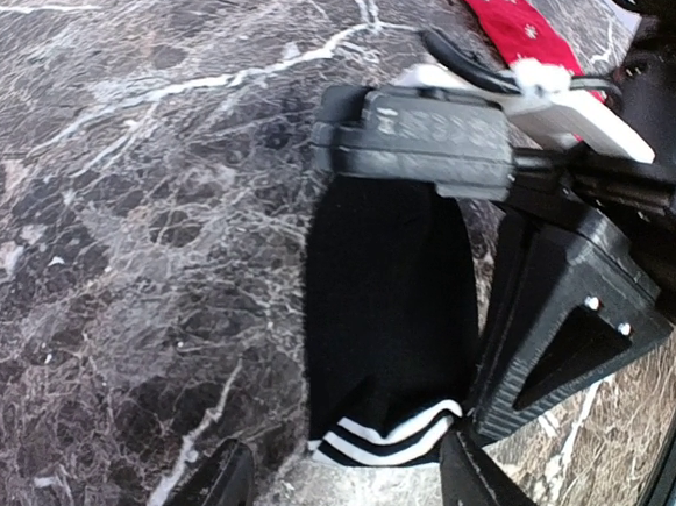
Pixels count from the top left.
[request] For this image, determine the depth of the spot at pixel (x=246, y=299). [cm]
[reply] 14.1 centimeters, roughly.
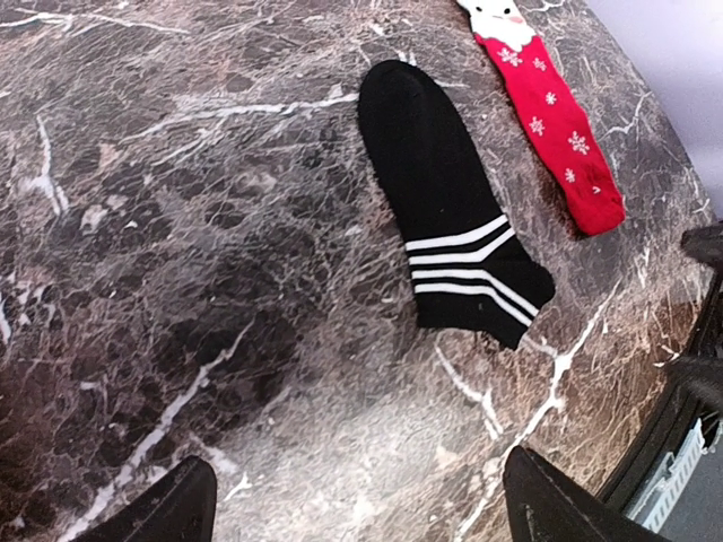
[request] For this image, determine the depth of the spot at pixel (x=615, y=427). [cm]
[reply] 23.4 centimeters, roughly.
